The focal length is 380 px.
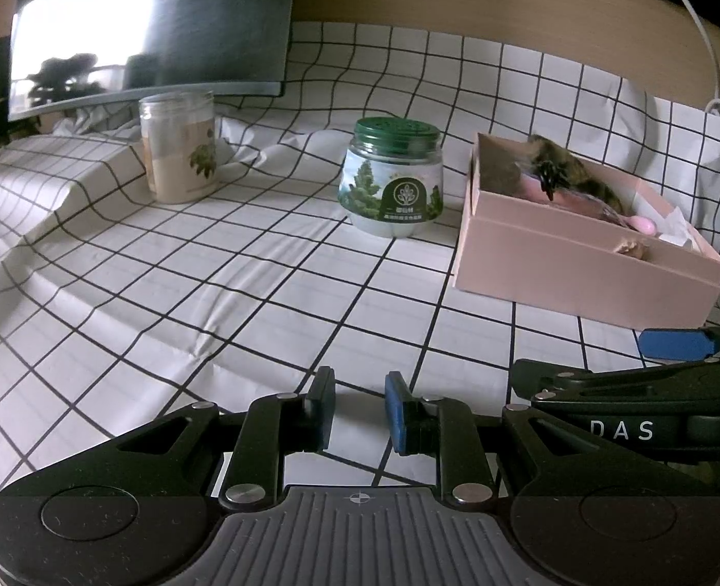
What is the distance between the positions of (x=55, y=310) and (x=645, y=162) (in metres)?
0.581

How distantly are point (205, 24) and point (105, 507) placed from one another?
1.478ft

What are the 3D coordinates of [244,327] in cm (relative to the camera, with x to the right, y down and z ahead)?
(-5.9, 1.8, 19.0)

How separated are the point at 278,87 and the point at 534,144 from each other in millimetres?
252

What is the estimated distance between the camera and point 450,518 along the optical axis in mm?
53

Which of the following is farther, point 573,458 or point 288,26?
point 288,26

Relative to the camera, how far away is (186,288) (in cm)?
21.2

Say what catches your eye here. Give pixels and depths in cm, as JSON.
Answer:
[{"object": "desk", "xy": [203, 283], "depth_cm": 21.8}]

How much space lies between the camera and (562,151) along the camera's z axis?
30.6cm

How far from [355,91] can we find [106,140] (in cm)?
30.2

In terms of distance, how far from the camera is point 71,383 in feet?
0.457

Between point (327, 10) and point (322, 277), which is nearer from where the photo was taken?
point (322, 277)

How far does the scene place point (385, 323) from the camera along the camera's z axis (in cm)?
20.5

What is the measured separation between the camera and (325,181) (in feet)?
1.239

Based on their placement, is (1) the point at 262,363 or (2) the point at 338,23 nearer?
(1) the point at 262,363

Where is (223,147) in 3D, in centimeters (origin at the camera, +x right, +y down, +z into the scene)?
(-16.2, -17.3, 41.1)

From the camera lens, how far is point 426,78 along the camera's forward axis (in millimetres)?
404

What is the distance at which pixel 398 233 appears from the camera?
0.278 meters
